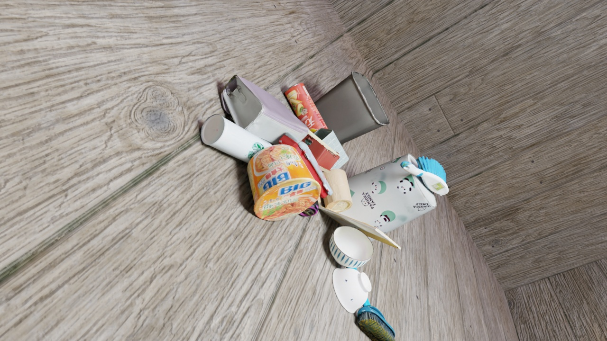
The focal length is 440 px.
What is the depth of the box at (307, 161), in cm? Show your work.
Edge pixels: (285, 133), (332, 194)
Actual size: about 19.1 cm
Size in the image = sqrt((332 - 285)^2 + (194 - 133)^2) = 77 px
Distance from the camera = focal length * actual size / size in the image = 440 * 19.1 / 77 = 109.1 cm
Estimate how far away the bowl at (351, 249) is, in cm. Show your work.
Edge pixels: (329, 247), (373, 247)
Actual size: about 11.5 cm
Size in the image = 373 - 329 = 44 px
Distance from the camera = focal length * actual size / size in the image = 440 * 11.5 / 44 = 115.0 cm
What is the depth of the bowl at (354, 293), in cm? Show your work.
Edge pixels: (352, 268), (352, 313)
Actual size: about 11.4 cm
Size in the image = 313 - 268 = 45 px
Distance from the camera = focal length * actual size / size in the image = 440 * 11.4 / 45 = 111.5 cm
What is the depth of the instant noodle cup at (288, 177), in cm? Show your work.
Edge pixels: (283, 144), (283, 219)
Actual size: about 16.3 cm
Size in the image = 219 - 144 = 75 px
Distance from the camera = focal length * actual size / size in the image = 440 * 16.3 / 75 = 95.6 cm
